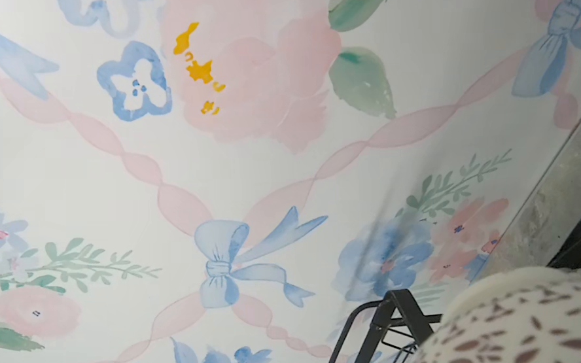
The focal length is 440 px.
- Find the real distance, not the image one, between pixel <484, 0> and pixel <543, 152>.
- around 21.0 cm
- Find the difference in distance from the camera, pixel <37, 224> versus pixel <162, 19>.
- around 6.8 cm
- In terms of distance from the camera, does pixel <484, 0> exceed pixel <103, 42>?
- yes
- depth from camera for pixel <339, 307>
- around 62.5 cm
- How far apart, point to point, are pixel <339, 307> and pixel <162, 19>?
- around 43.0 cm
